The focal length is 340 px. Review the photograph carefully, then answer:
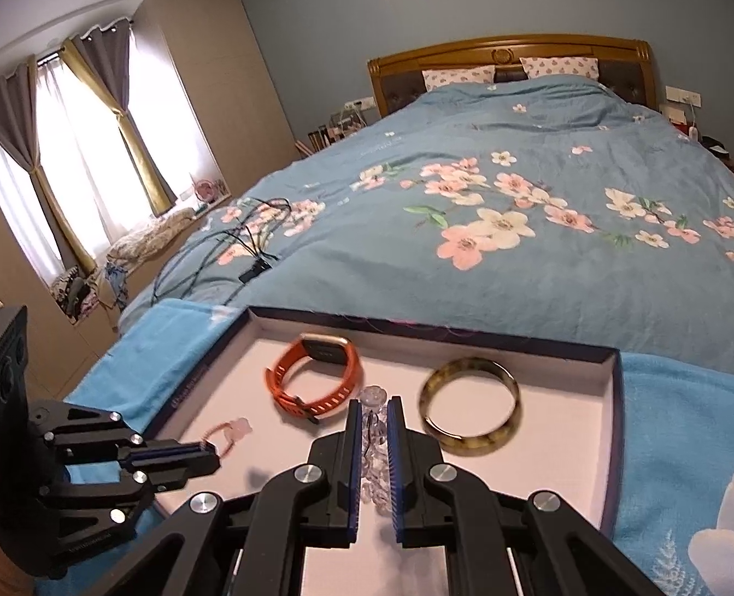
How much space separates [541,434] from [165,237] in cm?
227.8

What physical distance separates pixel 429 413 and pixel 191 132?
2630 millimetres

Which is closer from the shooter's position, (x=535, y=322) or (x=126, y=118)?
(x=535, y=322)

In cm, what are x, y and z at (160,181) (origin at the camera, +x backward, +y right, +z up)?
(-202.4, -150.1, 88.6)

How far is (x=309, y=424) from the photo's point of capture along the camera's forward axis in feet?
0.688

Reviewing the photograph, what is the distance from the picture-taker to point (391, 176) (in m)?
0.686

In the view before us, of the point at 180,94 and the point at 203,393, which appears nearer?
the point at 203,393

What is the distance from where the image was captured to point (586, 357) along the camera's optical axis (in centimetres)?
16.1

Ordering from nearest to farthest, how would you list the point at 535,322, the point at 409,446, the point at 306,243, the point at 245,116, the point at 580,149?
the point at 409,446
the point at 535,322
the point at 306,243
the point at 580,149
the point at 245,116

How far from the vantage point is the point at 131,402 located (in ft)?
0.915

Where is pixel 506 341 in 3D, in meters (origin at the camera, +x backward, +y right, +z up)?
(-0.187, 0.083, -0.025)

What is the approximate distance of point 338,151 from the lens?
1.258 meters

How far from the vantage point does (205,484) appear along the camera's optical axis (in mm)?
189

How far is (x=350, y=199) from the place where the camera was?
67.4cm

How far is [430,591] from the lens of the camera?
10.9 centimetres

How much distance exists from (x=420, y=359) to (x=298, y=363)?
9.9 cm

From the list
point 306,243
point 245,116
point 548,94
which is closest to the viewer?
point 306,243

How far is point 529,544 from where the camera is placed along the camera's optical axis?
56 millimetres

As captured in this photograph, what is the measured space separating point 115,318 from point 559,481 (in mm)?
2217

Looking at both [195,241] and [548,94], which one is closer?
[195,241]

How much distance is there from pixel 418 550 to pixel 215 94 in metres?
2.745

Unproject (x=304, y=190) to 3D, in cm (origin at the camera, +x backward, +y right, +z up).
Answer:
(-101.3, -19.8, 34.2)

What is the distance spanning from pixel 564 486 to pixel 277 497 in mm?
145
